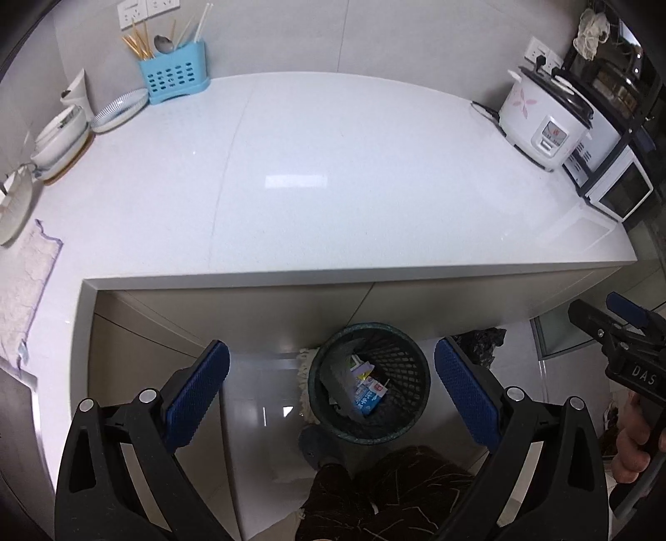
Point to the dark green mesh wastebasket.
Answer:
(410, 366)

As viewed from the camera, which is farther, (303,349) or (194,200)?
(303,349)

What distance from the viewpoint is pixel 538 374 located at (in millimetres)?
1061

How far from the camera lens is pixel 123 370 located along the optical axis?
0.31 metres

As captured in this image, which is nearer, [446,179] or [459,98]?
[446,179]

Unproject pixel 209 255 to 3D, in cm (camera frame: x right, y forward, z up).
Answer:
(-13.2, 25.6, 2.0)

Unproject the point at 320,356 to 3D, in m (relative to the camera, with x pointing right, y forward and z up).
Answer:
(-0.022, 0.528, -0.177)

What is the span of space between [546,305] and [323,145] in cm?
111.9

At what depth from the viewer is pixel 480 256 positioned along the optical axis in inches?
11.64

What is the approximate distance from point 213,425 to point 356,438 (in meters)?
0.58

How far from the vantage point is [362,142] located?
0.37 metres

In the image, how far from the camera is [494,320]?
2.793 ft

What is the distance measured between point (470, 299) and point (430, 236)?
287 millimetres

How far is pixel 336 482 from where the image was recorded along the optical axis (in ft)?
1.86

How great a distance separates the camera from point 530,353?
111.2 cm

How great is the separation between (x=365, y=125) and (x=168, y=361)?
2.144 feet

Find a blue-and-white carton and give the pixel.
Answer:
(369, 398)

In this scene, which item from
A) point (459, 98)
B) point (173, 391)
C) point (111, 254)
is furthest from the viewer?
point (459, 98)

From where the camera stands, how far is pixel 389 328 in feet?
1.88
